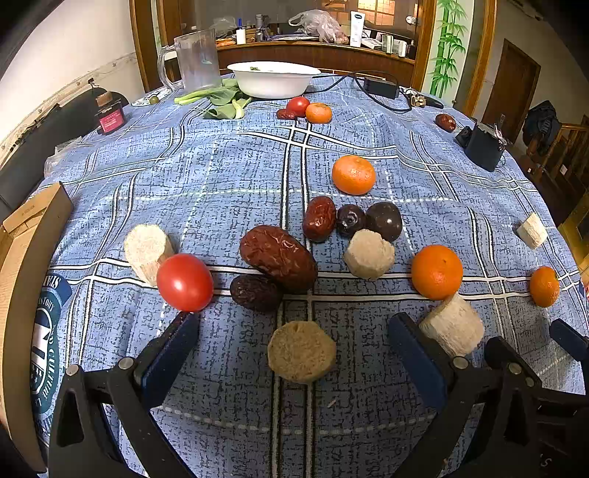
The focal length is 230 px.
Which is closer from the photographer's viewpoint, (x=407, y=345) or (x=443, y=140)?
(x=407, y=345)

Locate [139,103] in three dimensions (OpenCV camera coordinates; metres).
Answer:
(-0.382, -0.357, 0.378)

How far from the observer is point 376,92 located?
35.7 centimetres

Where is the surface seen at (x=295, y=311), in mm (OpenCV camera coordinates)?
(1, 33, 115)

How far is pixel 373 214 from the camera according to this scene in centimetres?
13.4

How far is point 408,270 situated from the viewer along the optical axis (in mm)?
128

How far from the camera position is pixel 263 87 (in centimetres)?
27.0

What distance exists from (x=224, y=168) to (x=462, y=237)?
21.1 cm

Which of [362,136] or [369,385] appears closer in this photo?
[369,385]

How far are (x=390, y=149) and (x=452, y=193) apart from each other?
76mm

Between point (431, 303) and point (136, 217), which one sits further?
point (136, 217)

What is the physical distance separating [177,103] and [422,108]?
48.4 cm

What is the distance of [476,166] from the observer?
8.45 inches

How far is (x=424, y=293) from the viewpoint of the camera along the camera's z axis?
0.110 m

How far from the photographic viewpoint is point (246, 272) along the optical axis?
0.420ft

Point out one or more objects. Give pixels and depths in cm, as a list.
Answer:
- white bowl (274, 79): 25.5 cm
- glossy tomato (184, 282): 9.7 cm
- tan sugarcane round (301, 350): 8.5 cm

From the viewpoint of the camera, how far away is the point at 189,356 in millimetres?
99

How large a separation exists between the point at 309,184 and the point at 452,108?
505 millimetres
